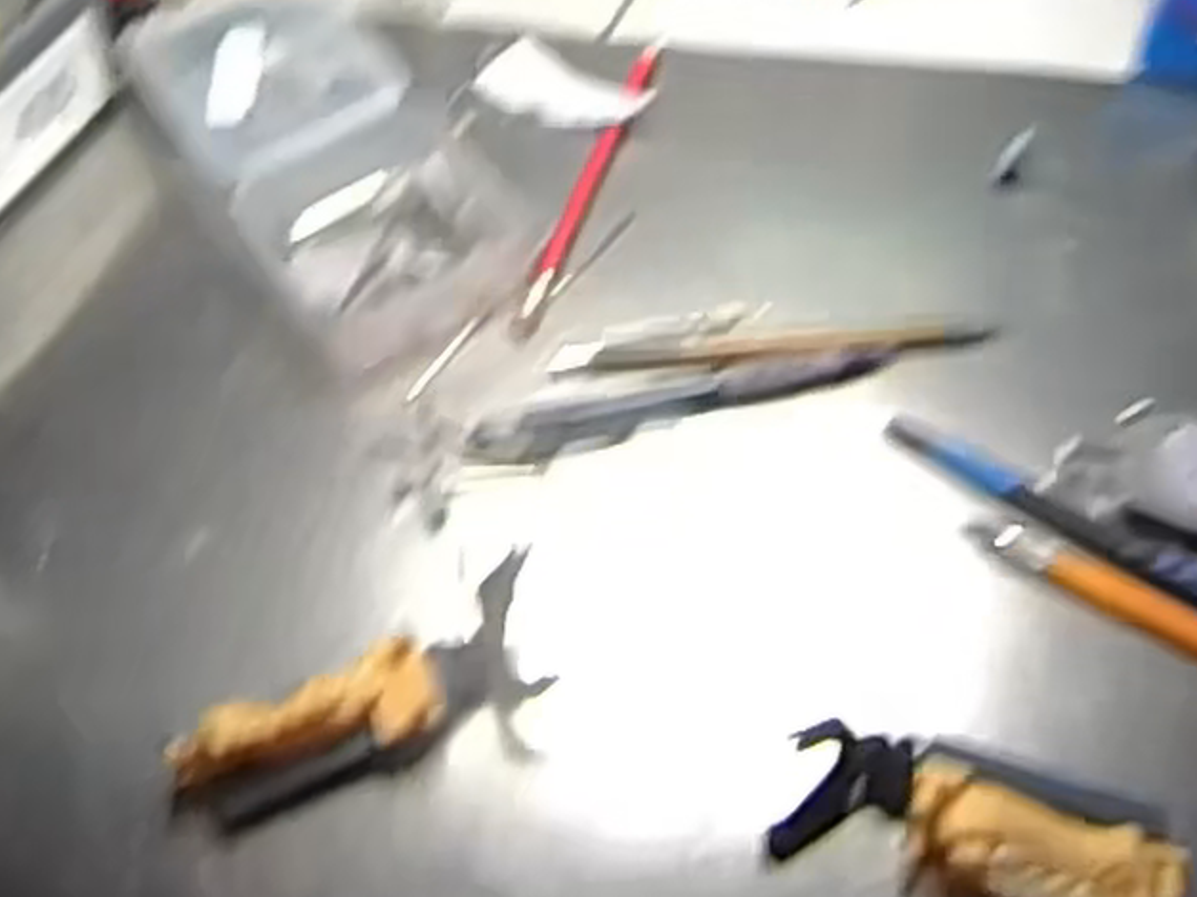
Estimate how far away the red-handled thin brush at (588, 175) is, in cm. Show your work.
Edges: (653, 47), (518, 336)
Actual span across the view ≈ 11.4 cm
Span in the image = √((653 - 518)² + (336 - 47)²) = 319 px
Focal length ≈ 1440 px
Depth = focal length × actual span / span in the image = 1440 × 11.4 / 319 = 51.5 cm
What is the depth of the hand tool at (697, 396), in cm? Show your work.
Edges: (468, 464), (885, 353)
Actual span across the view ≈ 13.8 cm
Span in the image = √((885 - 468)² + (464 - 353)²) = 432 px
Depth = focal length × actual span / span in the image = 1440 × 13.8 / 432 = 46.0 cm
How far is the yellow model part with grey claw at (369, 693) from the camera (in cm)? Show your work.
Edges: (171, 807), (506, 631)
Actual span across the view ≈ 10.3 cm
Span in the image = √((506 - 171)² + (807 - 631)²) = 378 px
Depth = focal length × actual span / span in the image = 1440 × 10.3 / 378 = 39.2 cm
